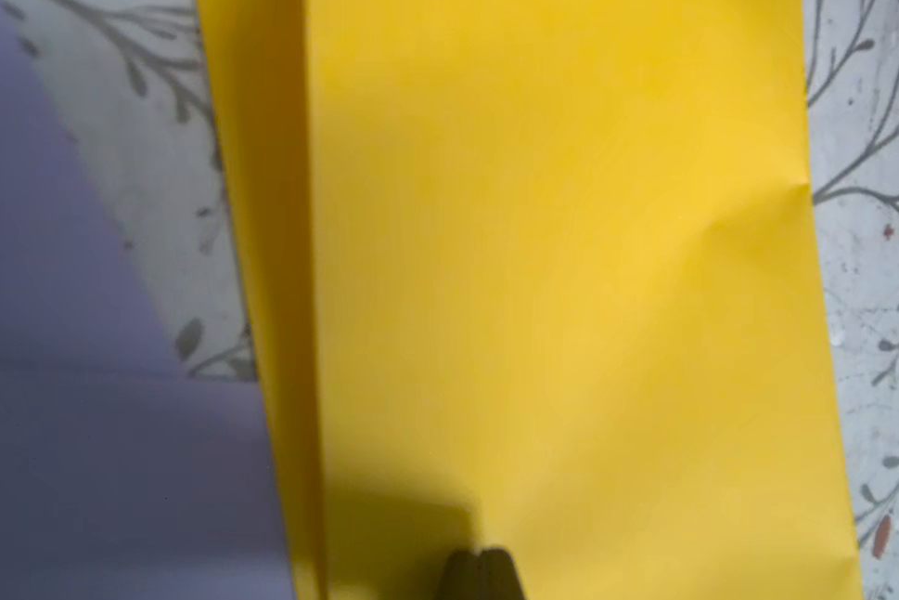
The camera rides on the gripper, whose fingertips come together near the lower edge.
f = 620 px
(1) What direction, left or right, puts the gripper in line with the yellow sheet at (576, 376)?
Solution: Right
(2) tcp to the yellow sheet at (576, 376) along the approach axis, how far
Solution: Roughly 17 millimeters
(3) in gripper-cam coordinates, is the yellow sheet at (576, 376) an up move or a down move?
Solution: Up
